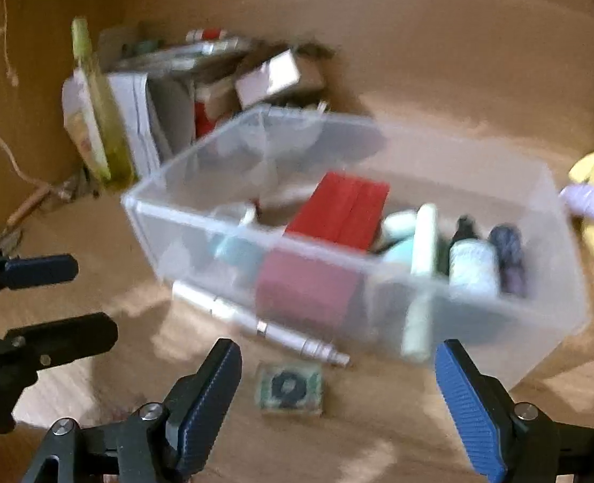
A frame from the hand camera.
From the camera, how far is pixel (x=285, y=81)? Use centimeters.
~30 centimeters.
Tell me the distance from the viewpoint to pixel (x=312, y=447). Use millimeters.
~141 millimeters.
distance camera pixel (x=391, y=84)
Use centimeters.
~32 centimeters.
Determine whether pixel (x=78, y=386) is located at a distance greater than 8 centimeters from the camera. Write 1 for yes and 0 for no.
1
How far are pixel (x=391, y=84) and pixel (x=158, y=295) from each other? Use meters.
~0.31 meters.
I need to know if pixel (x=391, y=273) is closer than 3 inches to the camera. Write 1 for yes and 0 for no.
0
